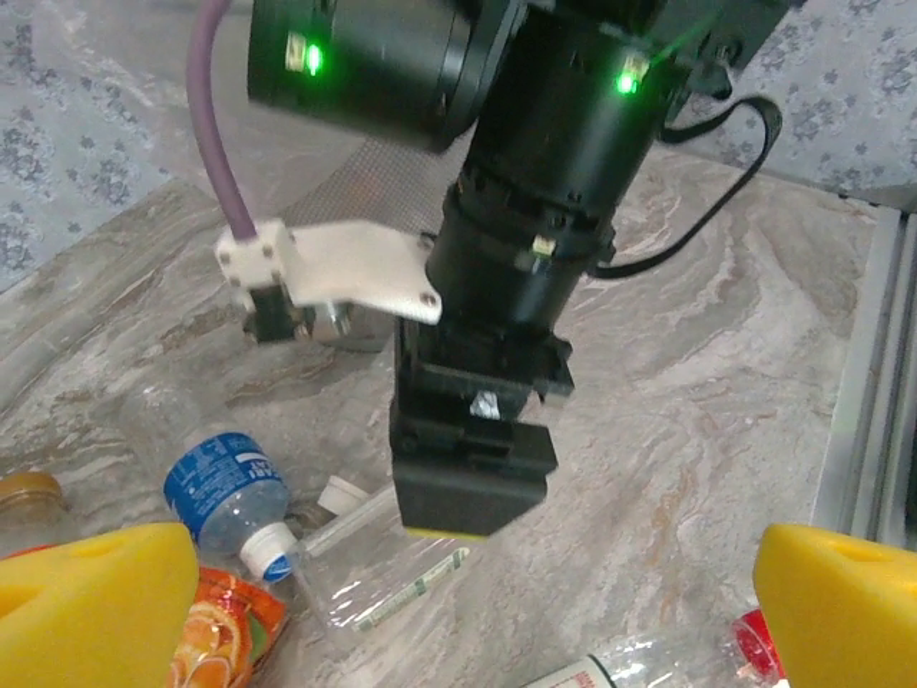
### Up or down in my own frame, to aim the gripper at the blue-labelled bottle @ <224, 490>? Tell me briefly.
Shift down.

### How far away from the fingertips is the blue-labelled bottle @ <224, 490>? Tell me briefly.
Around 281 mm, I'd say.

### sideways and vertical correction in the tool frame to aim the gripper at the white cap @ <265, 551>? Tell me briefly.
The gripper should go 119 mm left and 175 mm down.

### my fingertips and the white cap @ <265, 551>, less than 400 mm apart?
Yes.

